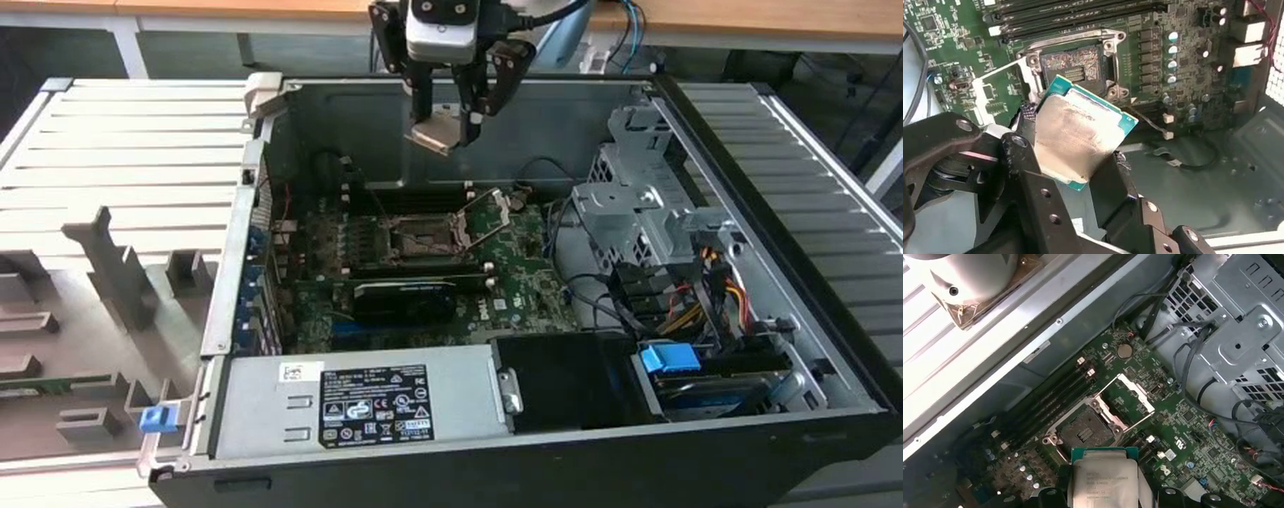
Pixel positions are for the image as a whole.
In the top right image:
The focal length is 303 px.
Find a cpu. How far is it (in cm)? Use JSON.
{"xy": [1081, 138], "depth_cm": 14.4}
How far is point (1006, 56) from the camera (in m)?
0.29
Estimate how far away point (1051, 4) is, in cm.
25.8
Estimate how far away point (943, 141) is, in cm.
9.1
